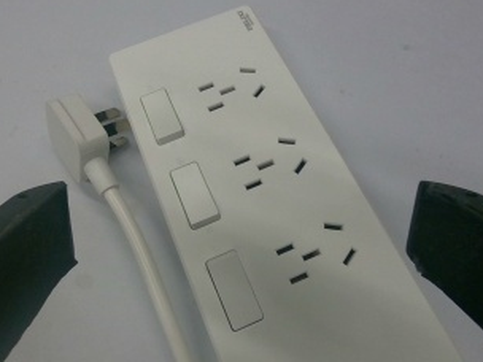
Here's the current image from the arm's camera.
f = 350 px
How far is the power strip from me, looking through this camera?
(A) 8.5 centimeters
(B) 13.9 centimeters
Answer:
B
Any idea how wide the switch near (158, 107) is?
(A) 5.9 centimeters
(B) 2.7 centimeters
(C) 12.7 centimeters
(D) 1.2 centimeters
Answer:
D
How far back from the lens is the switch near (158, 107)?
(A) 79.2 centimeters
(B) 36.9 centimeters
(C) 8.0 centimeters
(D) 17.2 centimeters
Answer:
D
